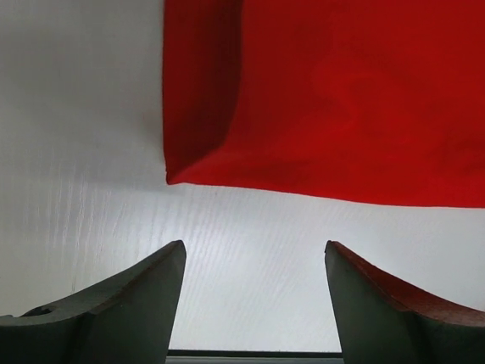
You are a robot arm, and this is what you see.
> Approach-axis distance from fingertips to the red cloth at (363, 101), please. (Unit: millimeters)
54 millimeters
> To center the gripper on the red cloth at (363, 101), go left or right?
right
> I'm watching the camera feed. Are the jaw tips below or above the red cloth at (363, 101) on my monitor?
below
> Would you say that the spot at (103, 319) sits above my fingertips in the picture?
no
